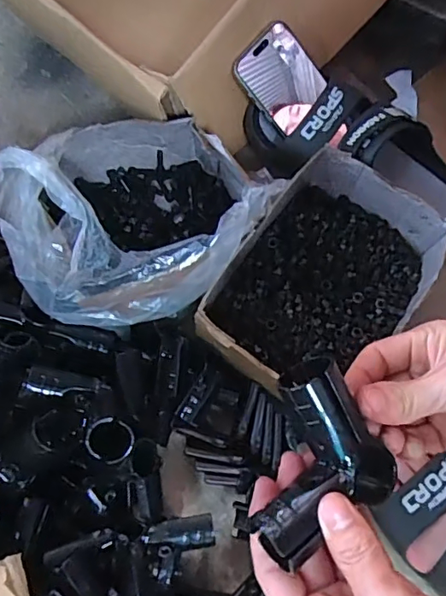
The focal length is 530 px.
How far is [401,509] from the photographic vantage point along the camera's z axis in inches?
17.15

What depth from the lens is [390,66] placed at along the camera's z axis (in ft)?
2.014

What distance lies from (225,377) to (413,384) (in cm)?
21.3

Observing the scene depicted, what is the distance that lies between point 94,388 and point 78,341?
51mm

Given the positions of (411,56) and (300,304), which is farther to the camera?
(411,56)

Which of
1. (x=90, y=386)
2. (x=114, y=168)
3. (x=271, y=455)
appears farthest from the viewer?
(x=114, y=168)

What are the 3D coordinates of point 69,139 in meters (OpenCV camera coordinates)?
(-0.142, -0.147, 0.481)

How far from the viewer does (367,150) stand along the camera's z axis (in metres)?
0.481

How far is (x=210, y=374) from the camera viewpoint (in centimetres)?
47.0

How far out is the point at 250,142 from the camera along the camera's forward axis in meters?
0.565

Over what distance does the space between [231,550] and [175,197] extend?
344mm

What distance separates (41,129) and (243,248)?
29.3 centimetres

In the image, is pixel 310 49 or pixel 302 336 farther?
pixel 310 49

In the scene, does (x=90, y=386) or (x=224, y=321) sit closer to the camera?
(x=90, y=386)

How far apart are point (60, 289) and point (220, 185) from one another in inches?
8.77

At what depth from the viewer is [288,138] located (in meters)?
0.515

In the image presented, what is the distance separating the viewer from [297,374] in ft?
1.498

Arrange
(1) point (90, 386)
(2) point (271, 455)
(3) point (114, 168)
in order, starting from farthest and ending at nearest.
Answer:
(3) point (114, 168)
(2) point (271, 455)
(1) point (90, 386)

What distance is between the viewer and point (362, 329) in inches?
18.79

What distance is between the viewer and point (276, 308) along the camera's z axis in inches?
18.85

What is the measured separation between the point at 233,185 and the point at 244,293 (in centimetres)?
11.5

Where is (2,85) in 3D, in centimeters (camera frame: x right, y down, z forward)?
(-25.9, -25.1, 60.9)

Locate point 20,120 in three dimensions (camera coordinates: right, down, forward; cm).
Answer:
(-22.5, -19.7, 57.5)
